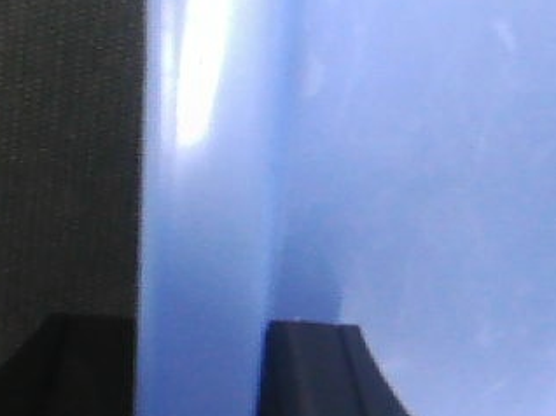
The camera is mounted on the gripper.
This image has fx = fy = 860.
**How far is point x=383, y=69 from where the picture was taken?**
13.2 centimetres

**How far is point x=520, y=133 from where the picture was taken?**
13.9 centimetres

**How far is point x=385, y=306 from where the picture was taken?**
14.5 centimetres

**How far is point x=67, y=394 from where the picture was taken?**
8.9 centimetres

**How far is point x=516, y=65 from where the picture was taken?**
13.6 centimetres

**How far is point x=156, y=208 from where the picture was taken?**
9.1 centimetres

